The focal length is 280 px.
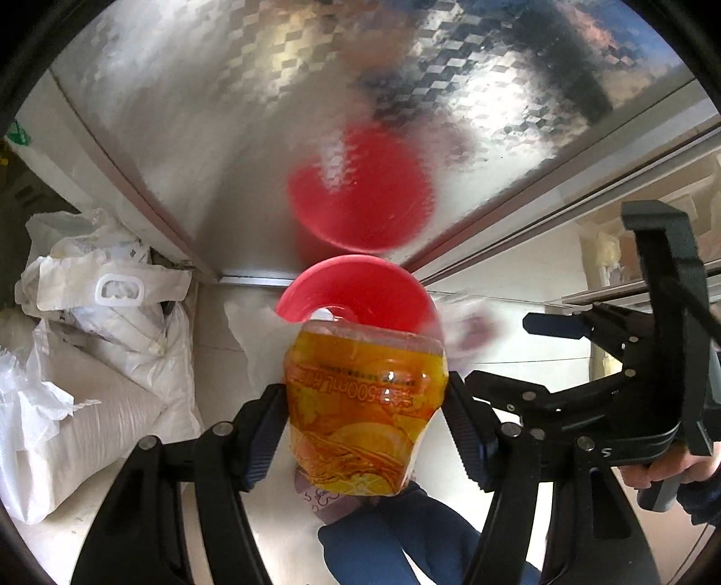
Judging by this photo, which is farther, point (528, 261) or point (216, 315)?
point (216, 315)

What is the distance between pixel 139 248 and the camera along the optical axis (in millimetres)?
248

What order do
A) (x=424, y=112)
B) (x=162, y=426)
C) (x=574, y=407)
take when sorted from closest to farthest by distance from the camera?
(x=574, y=407)
(x=424, y=112)
(x=162, y=426)

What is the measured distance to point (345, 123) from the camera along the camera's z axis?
12.6 cm

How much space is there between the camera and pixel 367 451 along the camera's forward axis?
76 millimetres

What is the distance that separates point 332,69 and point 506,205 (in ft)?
0.58

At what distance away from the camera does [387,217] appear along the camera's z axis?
24.8 centimetres

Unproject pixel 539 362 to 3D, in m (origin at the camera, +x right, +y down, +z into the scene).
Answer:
(0.509, 0.175, 0.674)

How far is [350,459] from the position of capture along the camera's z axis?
7.6 cm

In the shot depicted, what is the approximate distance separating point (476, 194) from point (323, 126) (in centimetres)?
13.0

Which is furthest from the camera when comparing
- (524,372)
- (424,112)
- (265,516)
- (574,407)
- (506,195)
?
(524,372)

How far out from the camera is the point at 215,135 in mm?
121

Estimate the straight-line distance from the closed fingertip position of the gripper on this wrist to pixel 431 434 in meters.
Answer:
0.51

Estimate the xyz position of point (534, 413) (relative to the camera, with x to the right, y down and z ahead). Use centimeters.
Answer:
(6.4, 4.2, 8.3)

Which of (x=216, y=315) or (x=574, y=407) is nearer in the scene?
(x=574, y=407)

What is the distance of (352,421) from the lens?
76mm

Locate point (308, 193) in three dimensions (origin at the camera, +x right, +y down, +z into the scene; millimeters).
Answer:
(-44, -85, 202)

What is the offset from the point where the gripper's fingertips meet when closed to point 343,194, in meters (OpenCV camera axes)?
(-0.016, -0.120, 0.074)

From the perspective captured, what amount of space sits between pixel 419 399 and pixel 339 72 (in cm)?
13.4

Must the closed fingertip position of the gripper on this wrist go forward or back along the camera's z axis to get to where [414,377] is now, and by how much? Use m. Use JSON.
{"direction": "back", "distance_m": 0.051}

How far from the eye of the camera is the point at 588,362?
76.1cm

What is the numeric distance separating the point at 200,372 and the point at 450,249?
476 millimetres

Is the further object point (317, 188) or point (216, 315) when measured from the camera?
point (216, 315)

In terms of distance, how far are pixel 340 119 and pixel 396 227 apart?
0.16 meters

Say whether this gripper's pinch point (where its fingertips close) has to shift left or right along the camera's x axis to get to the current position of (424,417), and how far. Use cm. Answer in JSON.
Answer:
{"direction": "right", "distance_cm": 1.9}

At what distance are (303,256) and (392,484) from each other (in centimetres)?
33.0

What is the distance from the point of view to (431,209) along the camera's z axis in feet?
0.74
